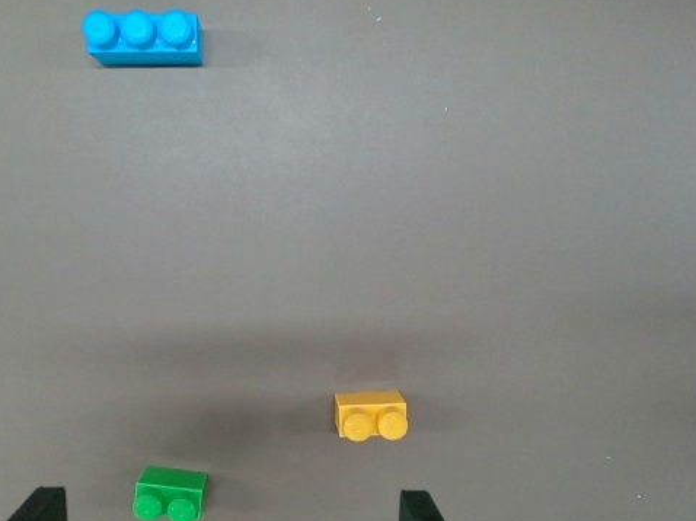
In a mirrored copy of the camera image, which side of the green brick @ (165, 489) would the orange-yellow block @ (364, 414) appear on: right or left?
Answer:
left
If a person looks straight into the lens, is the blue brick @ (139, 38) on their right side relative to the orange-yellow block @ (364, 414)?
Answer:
yes
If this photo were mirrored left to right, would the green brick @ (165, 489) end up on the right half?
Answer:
yes
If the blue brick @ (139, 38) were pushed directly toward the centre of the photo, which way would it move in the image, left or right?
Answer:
right
